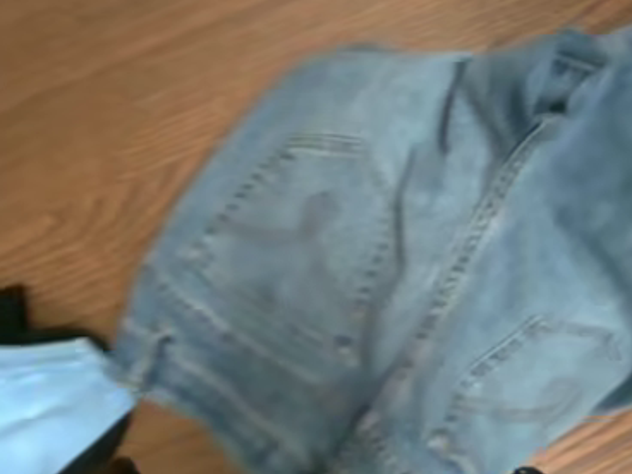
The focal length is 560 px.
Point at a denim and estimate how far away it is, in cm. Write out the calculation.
Location: (488, 237)
Edges: (430, 53), (624, 407)
Apparent span = sqrt((624 - 430)^2 + (407 - 53)^2) = 404 px
True span ≈ 30.2 cm
Depth = focal length * true span / apparent span = 560 * 30.2 / 404 = 41.9 cm
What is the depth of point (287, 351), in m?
0.425
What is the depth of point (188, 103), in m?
0.422
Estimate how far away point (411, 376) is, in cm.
42.2
